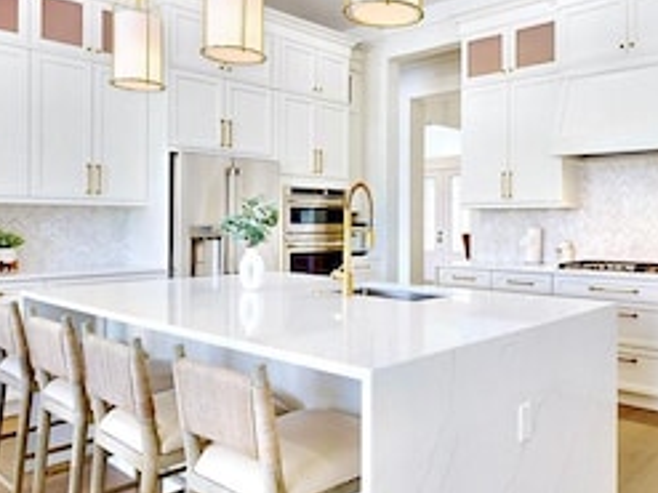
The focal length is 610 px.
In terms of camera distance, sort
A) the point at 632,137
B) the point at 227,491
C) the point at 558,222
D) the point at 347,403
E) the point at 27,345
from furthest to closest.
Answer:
the point at 558,222
the point at 632,137
the point at 27,345
the point at 347,403
the point at 227,491

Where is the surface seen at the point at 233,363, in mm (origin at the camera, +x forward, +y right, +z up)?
(2492, -334, -452)

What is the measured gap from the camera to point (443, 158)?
9941 millimetres

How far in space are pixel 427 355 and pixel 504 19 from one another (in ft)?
12.4

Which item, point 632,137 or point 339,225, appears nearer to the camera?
point 632,137

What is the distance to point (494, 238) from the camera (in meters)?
5.07

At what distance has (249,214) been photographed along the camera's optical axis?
8.95 ft

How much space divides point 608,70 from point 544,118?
591mm

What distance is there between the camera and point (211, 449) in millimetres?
1723

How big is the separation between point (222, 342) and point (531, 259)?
3.48 m

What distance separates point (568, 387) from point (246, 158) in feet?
11.6

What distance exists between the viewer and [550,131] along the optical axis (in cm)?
422

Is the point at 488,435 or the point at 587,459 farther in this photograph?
the point at 587,459

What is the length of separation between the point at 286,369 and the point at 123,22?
1.72 m

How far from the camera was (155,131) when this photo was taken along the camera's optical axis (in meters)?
4.69

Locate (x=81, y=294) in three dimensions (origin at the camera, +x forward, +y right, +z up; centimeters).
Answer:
(268, -94, -19)

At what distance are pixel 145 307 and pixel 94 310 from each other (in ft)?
0.64

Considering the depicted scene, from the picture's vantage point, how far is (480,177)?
468 centimetres

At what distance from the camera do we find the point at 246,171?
4967 millimetres

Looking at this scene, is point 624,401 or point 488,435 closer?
point 488,435

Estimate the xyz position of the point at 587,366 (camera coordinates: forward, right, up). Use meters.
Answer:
(2.05, 0.94, -0.43)

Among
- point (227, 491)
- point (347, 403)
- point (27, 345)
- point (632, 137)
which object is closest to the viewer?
point (227, 491)

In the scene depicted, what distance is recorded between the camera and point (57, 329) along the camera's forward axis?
2284 millimetres
